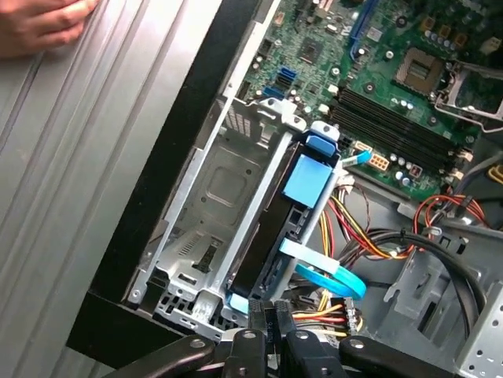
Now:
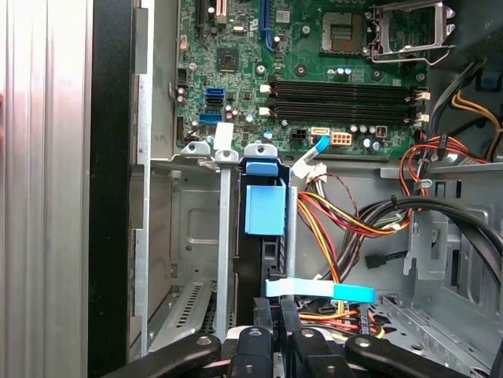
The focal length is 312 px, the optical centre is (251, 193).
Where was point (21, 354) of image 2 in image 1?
[18, 228]
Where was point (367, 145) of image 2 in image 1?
[398, 177]
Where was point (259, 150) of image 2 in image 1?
[325, 129]
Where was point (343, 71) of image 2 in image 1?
[406, 104]
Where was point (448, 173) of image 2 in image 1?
[458, 230]
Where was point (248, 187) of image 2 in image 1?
[302, 155]
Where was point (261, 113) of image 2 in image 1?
[320, 108]
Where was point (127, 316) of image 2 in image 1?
[160, 215]
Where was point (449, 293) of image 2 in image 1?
[415, 332]
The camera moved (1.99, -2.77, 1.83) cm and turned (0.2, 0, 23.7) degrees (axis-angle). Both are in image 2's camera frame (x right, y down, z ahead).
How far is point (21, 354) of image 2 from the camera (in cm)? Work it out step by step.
In image 1: (18, 228)
Lens distortion: small
With the camera's turn undone = (18, 228) rotated by (-0.2, 0, -23.7) degrees = (52, 320)
Disparity in y = 320 - 354 = -34 px
Pixels from centre = 320 - 193 = 127 px
Depth = (focal length * move down - pixels from centre * move ahead) / disparity = (312 * (-2.77) - 127 * 1.83) / (-34) = (-864.24 - 232.41) / (-34) = -1096.65 / (-34) = 32.3 cm
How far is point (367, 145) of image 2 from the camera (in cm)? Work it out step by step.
In image 1: (398, 177)
Lens distortion: small
With the camera's turn undone = (398, 177) rotated by (-0.2, 0, -23.7) degrees = (379, 120)
Disparity in y = 120 - 145 = -25 px
Pixels from centre = 120 - 193 = -73 px
Depth = (focal length * move down - pixels from centre * move ahead) / disparity = (312 * (-2.77) - (-73) * 1.83) / (-25) = (-864.24 - (-133.59)) / (-25) = -730.65 / (-25) = 29.2 cm
